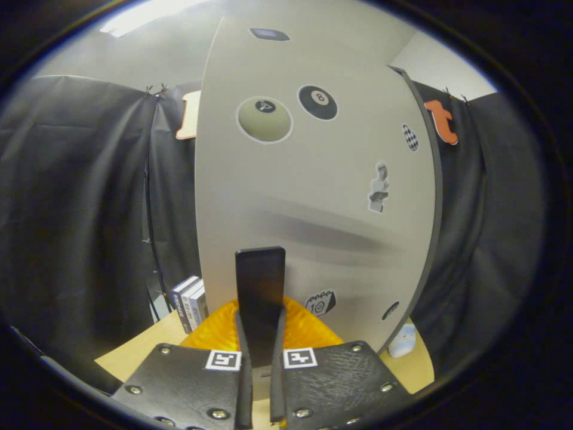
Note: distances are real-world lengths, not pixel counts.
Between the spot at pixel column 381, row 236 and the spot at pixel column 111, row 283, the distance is 99.1 cm.
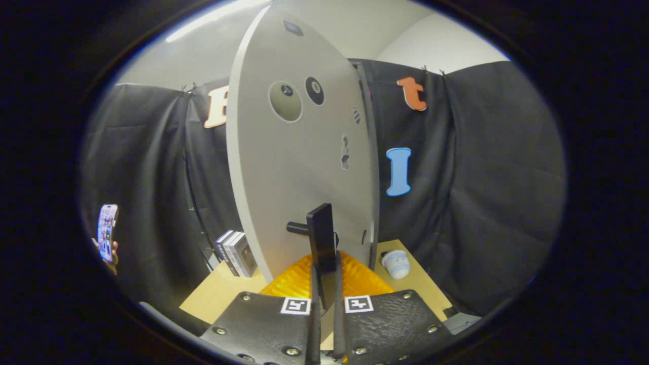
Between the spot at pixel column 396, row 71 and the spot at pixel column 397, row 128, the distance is 43.5 cm.
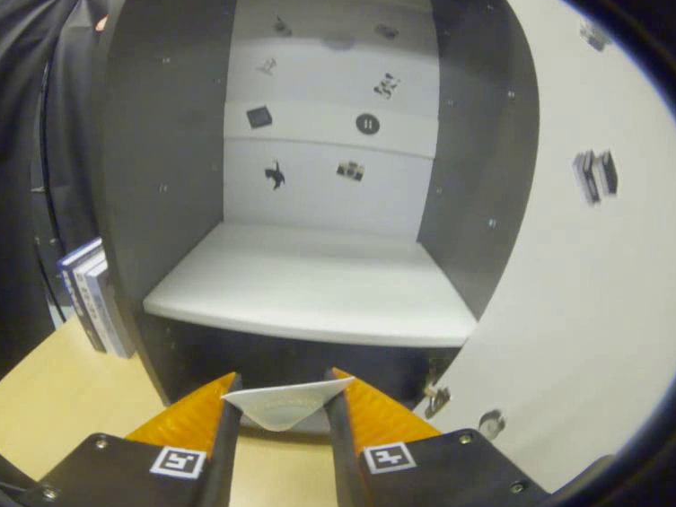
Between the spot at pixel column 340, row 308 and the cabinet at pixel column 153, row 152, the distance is 25.5 cm.
